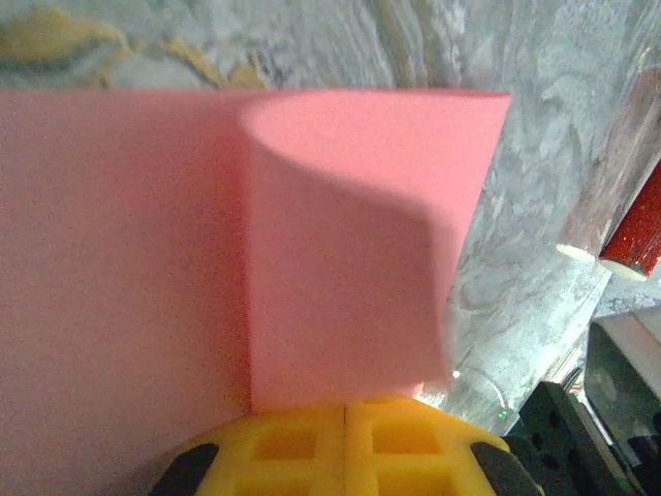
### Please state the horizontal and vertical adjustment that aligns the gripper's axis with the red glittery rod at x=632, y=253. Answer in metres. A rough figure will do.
right: 0.25 m, down: 0.08 m

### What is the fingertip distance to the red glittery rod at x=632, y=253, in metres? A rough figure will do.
approximately 0.35 m

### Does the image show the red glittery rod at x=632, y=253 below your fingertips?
no

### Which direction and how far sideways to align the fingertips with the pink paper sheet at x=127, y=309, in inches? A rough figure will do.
left: 1 in

